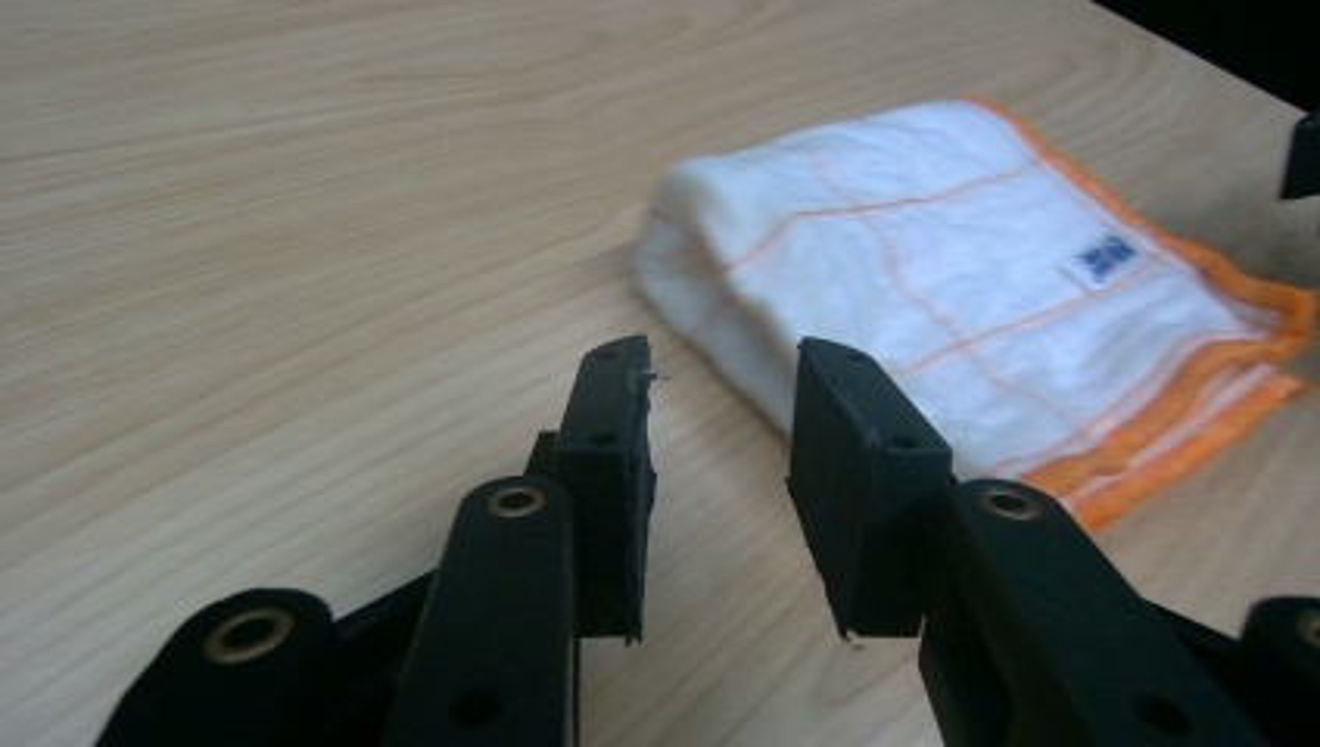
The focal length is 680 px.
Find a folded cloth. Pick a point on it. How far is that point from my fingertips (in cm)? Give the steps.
Where the fingertips would meet: pixel (717, 419), depth ≈ 11.4 cm
Folded cloth: pixel (966, 294), depth ≈ 17.1 cm
Forward = object depth - fingertip depth = 17.1 - 11.4 = 5.7 cm
Right of the fingertips ≈ 6.8 cm
Down from the fingertips ≈ -2.8 cm
Straight-line distance = √(forward² + right² + down²) = √(5.7² + 6.8² + (-2.8)²) = 9.3 cm
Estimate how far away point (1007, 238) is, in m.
0.186
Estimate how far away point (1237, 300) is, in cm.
18.2
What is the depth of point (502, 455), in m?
0.145
